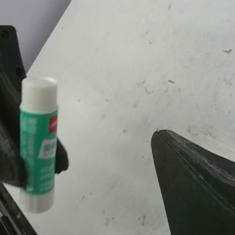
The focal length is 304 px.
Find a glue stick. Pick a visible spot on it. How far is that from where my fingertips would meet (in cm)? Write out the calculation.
Where the fingertips would meet: at (69, 136), depth ≈ 14.9 cm
Glue stick: at (38, 141), depth ≈ 15.5 cm
Ahead = object depth - fingertip depth = 15.5 - 14.9 = 0.6 cm
Right of the fingertips ≈ -1.6 cm
Down from the fingertips ≈ 0.4 cm
Distance = √(ahead² + right² + down²) = √(0.6² + (-1.6)² + 0.4²) = 1.8 cm
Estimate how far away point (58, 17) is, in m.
0.819
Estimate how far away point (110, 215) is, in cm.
46.0
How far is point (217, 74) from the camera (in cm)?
43.7
